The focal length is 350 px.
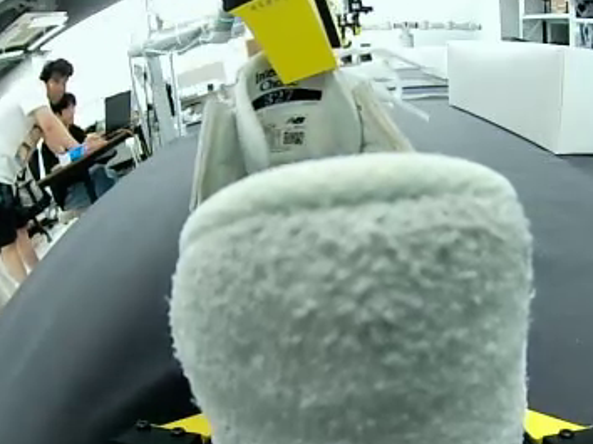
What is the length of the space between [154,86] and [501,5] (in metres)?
4.345

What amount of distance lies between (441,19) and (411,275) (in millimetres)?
4561

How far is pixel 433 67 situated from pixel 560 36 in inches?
144.03

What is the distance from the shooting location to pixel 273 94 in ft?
0.454

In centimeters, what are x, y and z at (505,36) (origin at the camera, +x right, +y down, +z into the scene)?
(253.9, -264.6, 363.7)

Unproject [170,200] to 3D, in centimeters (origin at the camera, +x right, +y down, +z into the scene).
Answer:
(-15.9, -3.1, 42.4)

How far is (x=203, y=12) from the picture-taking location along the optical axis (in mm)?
1568

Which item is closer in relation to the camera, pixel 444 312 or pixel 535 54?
pixel 444 312

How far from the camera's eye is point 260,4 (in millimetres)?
93

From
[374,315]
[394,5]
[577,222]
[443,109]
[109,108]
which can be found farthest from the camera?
[394,5]

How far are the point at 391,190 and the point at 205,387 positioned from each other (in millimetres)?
44

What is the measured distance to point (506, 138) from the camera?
417 millimetres

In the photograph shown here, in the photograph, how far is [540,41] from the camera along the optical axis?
3.466 meters

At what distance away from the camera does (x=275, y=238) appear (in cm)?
4.7

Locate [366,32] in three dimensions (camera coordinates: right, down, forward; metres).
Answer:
(0.658, -2.185, 3.559)

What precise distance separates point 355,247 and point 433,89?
3.982 feet

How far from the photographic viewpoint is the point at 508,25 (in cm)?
358.6

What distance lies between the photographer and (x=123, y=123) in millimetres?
2050

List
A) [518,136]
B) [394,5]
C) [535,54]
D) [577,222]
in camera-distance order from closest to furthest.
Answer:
[577,222] → [535,54] → [518,136] → [394,5]

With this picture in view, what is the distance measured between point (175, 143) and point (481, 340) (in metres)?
0.884

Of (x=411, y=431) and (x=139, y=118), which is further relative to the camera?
(x=139, y=118)

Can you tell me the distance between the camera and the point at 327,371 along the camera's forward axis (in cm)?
4.5

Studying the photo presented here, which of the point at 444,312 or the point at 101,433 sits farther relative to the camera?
the point at 101,433
